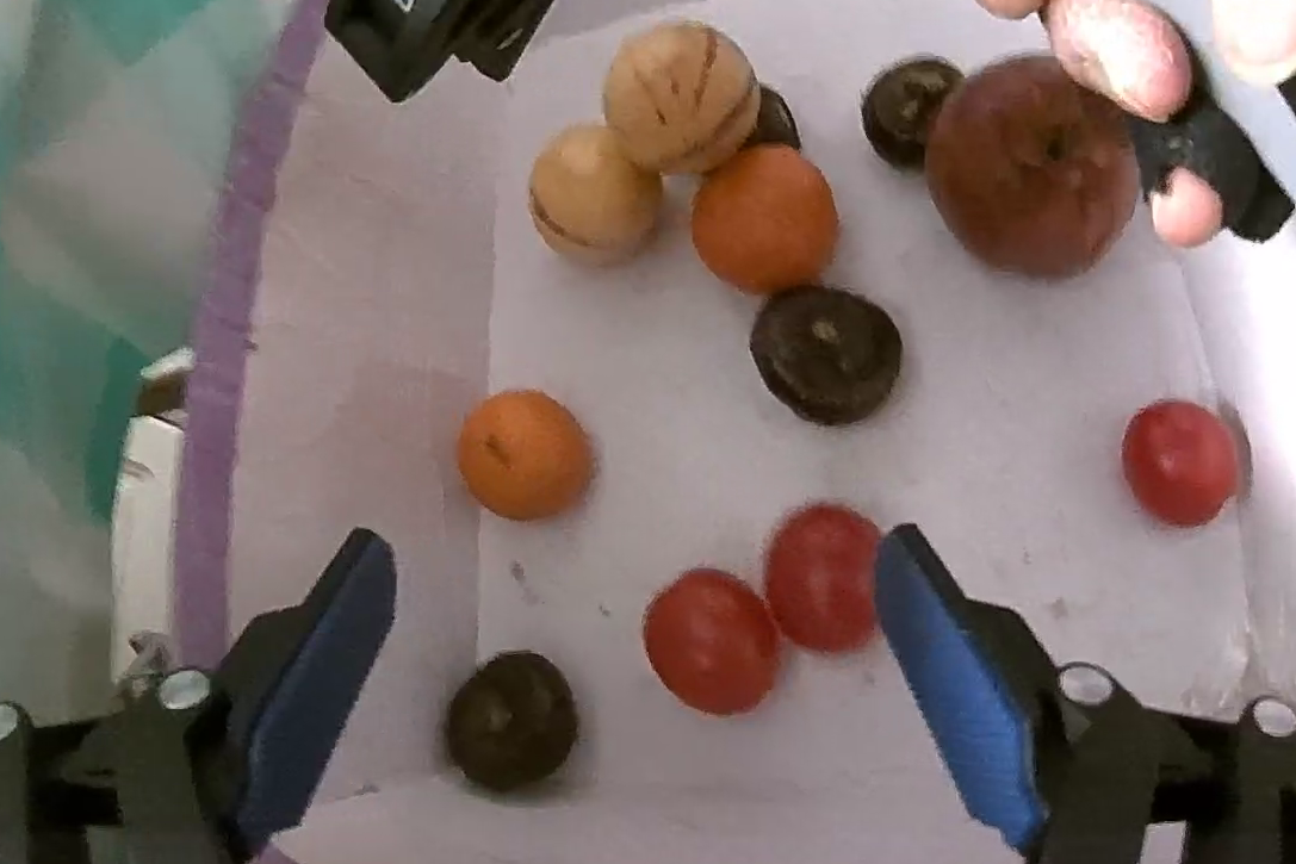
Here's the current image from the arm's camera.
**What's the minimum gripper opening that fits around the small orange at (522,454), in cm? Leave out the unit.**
4.1

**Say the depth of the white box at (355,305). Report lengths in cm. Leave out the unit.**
19.3

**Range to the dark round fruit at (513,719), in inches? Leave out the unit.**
7.0

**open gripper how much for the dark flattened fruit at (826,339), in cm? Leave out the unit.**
4.1

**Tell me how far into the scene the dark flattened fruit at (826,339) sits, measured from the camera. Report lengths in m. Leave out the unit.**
0.183

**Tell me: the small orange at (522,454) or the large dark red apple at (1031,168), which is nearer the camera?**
large dark red apple

